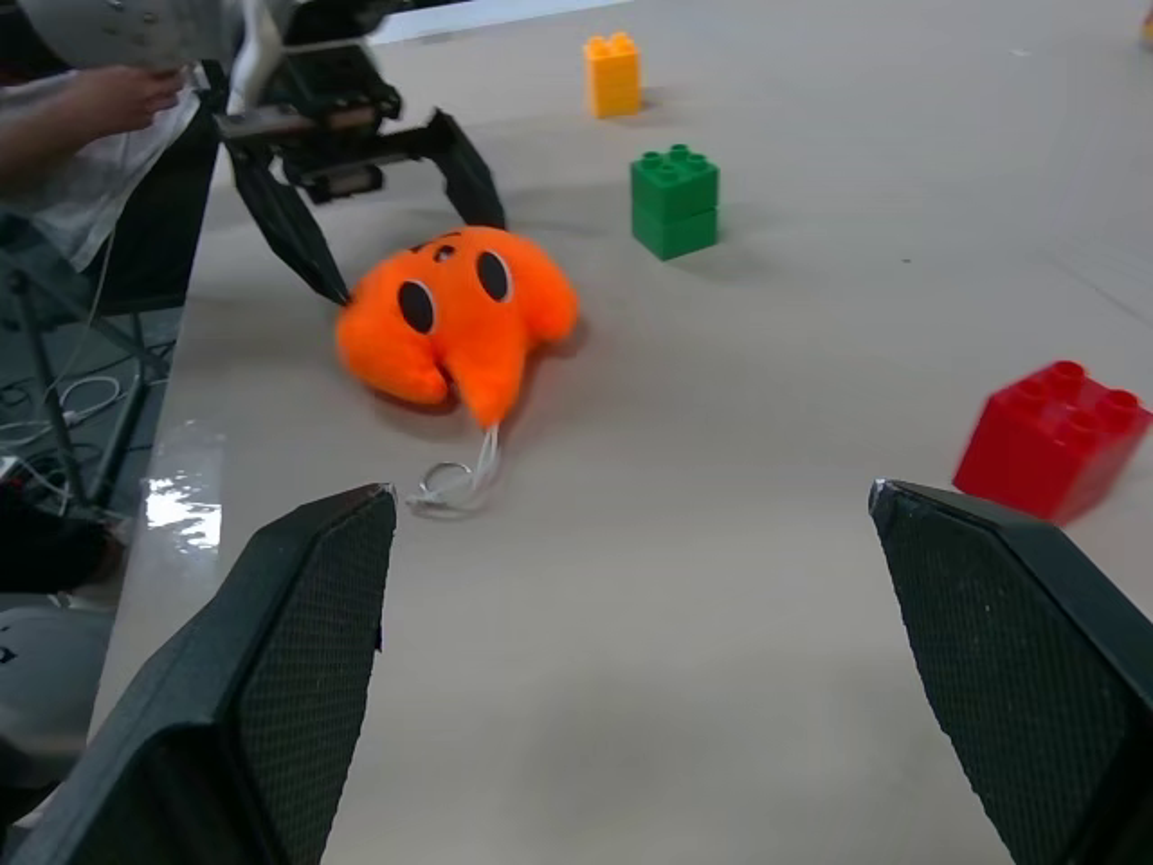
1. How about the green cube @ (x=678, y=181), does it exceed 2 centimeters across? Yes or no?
Yes
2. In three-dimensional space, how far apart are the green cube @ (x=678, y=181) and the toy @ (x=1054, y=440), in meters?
0.188 meters
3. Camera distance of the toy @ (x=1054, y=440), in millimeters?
191 millimeters
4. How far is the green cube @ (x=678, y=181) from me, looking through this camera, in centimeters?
31.5 centimeters
